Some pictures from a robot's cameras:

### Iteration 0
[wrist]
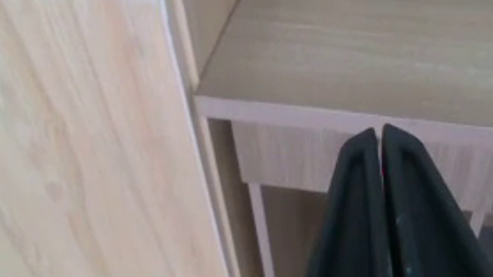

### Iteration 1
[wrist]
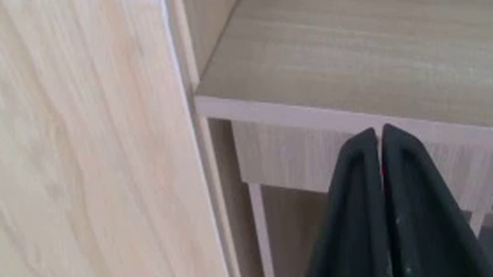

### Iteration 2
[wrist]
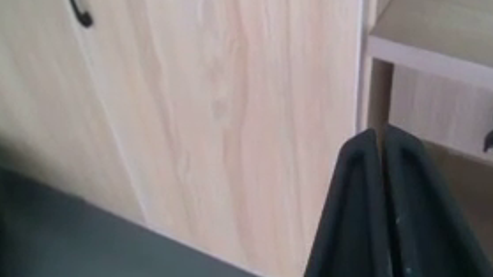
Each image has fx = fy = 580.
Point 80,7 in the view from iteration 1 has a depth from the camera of 51.8 cm.
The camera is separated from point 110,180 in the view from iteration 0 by 66.8 cm.
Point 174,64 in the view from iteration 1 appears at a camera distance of 53.5 cm.
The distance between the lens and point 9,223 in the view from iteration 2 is 119.4 cm.
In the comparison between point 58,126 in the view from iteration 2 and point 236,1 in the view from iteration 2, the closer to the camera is point 236,1 in the view from iteration 2.
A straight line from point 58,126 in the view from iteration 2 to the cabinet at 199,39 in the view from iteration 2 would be 39.0 cm long.
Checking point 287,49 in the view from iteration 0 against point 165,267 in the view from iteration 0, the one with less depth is point 287,49 in the view from iteration 0.
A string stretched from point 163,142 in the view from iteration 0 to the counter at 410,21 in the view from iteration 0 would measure 28.2 cm.
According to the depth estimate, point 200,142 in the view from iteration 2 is 84.1 cm from the camera.
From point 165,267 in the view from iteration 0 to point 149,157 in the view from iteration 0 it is 20.4 cm.
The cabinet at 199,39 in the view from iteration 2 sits 71.5 cm from the camera.
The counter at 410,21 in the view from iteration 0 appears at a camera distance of 60.1 cm.
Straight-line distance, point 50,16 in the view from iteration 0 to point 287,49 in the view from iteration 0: 21.3 cm.
